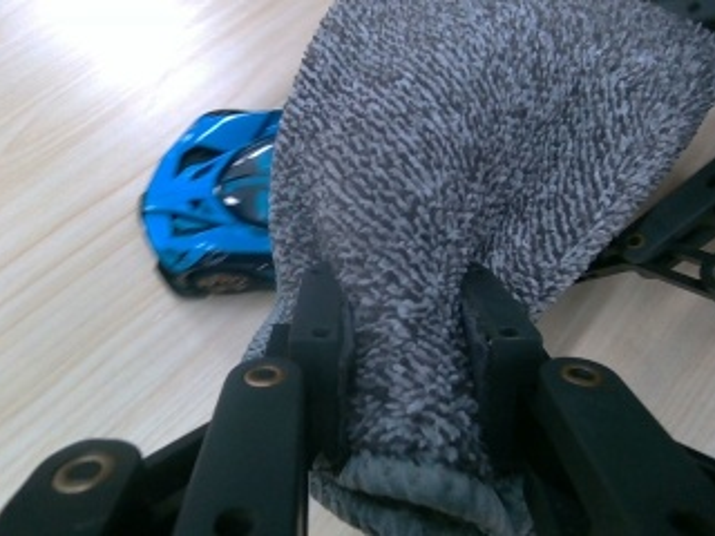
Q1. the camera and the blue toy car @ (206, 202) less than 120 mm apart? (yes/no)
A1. No

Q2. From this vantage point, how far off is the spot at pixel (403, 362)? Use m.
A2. 0.075 m

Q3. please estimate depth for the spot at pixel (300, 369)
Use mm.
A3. 68 mm

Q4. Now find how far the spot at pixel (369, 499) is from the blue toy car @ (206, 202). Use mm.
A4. 124 mm

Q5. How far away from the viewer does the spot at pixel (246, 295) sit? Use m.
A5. 0.178 m

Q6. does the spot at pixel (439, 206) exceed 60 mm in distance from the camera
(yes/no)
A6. Yes

